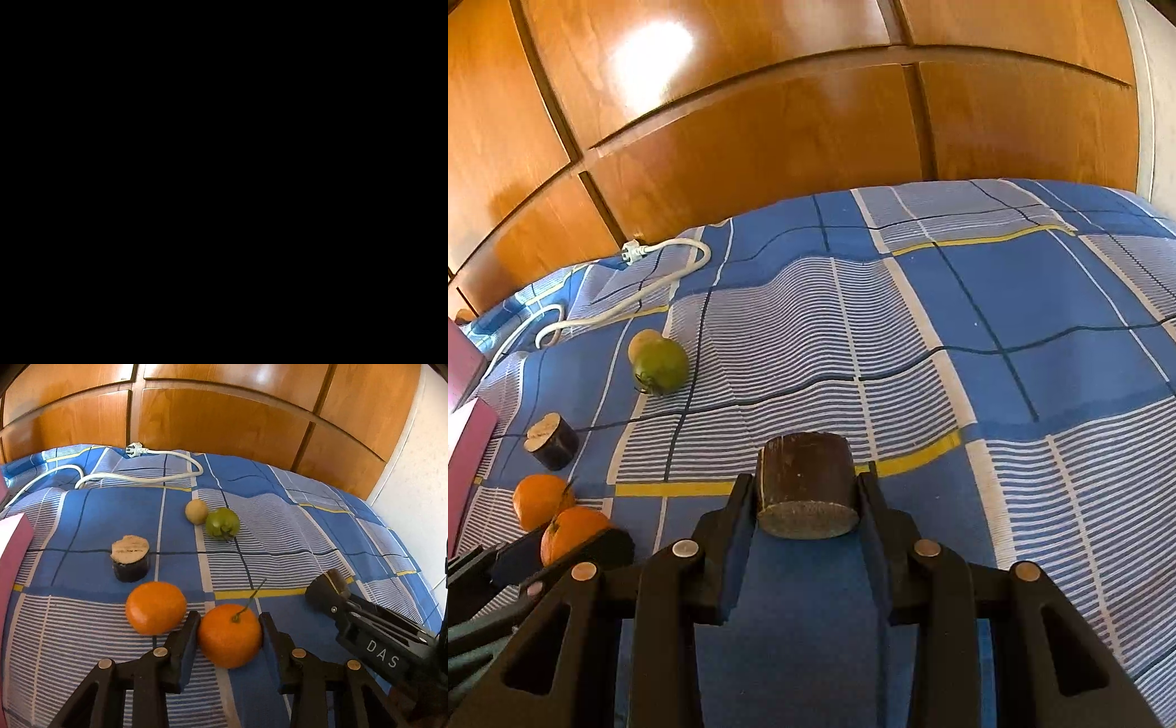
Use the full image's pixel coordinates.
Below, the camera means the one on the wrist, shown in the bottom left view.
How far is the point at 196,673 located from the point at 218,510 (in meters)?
0.140

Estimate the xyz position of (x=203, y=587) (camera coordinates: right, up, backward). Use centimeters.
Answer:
(-1.6, -3.2, -14.3)

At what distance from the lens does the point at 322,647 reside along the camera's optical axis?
11.8 centimetres

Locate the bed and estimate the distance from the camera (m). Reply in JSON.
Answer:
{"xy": [86, 513], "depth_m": 0.165}

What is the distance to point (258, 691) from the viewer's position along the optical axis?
3.54 inches

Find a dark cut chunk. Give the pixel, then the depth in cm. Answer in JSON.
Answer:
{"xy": [131, 562], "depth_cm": 11.8}

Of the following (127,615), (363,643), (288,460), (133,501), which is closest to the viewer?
(363,643)

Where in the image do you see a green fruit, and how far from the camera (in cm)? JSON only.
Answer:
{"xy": [223, 524], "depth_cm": 17.3}

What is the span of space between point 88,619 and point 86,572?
4.3 centimetres

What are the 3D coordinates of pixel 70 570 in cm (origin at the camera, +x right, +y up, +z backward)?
(-13.1, -1.7, -12.0)

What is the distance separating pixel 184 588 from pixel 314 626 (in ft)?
0.362

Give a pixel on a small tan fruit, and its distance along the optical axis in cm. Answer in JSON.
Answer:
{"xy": [196, 511], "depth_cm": 18.8}

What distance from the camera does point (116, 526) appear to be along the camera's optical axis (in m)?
0.165

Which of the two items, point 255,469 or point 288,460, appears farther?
point 288,460

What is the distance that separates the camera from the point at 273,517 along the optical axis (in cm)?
23.1

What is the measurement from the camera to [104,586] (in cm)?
12.2

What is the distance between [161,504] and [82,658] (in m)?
0.172

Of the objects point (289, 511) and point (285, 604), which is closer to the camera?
point (285, 604)

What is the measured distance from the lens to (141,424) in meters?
0.289

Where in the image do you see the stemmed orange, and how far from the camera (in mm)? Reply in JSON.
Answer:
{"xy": [230, 635], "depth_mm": 91}

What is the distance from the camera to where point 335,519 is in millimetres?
289

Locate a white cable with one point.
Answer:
[156,480]

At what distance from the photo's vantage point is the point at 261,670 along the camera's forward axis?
101 mm
